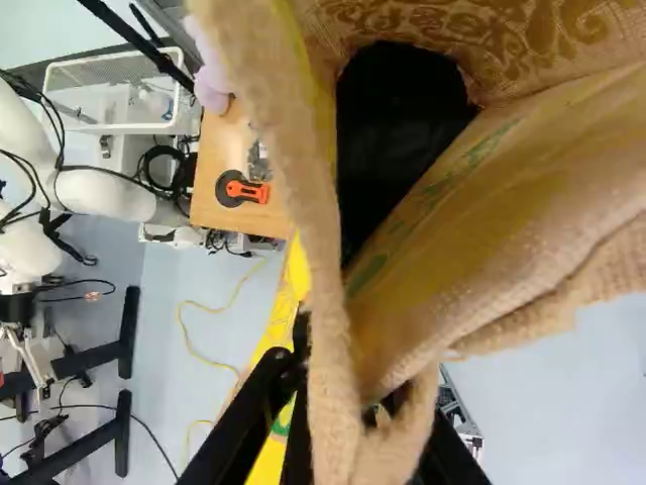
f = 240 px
**More than 200 mm between the camera and the spot at column 283, row 401? Return a boolean.**
False

**So how far away from us is the spot at column 495, row 459 in this picture, in millimeters?**
1089 mm.

**Please tell me whether the spot at column 231, row 197 or the spot at column 469, row 463 is farther from the camera.**
The spot at column 231, row 197.

**Please determine whether the spot at column 604, row 340 is closer to the camera than the spot at column 76, row 467. Return a boolean.**
True

